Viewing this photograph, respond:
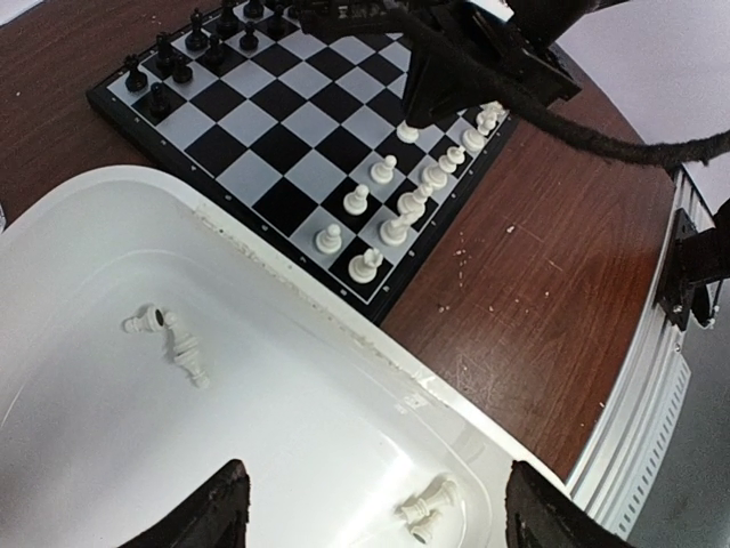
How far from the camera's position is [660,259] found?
0.395 meters

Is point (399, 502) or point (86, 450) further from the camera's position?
point (399, 502)

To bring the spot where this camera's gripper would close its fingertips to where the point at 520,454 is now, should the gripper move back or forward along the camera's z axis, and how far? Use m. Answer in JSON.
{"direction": "forward", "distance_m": 0.081}

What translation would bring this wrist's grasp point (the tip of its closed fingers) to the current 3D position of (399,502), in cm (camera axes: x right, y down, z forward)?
(1.4, 8.8, 12.9)

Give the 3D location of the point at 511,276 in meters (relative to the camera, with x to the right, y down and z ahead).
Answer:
(0.111, -0.007, 0.302)

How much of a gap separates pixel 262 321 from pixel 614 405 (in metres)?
0.321

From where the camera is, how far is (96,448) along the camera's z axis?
17.3 cm

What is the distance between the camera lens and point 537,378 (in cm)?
28.5

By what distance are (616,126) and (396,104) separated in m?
0.375

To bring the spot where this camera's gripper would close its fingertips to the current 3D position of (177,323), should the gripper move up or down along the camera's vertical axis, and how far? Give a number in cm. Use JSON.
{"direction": "up", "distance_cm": 3.0}

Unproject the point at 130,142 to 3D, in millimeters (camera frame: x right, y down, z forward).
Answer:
(-175, -102, 224)

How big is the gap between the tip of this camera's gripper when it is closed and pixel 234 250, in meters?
0.114

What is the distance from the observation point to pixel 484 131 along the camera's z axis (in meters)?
0.285

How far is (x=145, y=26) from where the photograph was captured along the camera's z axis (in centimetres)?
25.5

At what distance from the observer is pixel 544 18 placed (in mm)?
146

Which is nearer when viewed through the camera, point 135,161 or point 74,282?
point 74,282

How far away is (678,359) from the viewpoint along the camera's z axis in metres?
0.359

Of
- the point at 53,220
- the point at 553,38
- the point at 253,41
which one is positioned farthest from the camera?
the point at 253,41

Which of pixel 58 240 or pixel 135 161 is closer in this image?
pixel 58 240

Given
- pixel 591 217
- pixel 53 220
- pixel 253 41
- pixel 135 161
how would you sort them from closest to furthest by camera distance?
pixel 53 220, pixel 135 161, pixel 253 41, pixel 591 217

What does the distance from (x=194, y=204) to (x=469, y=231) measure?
21.2cm

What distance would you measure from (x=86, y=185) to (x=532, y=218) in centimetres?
33.5

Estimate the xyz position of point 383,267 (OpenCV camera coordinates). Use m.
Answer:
(0.005, -0.011, 0.248)

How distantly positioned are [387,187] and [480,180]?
0.332ft

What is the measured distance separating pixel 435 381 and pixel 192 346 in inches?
5.31

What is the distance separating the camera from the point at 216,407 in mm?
205

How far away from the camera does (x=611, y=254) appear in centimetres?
35.8
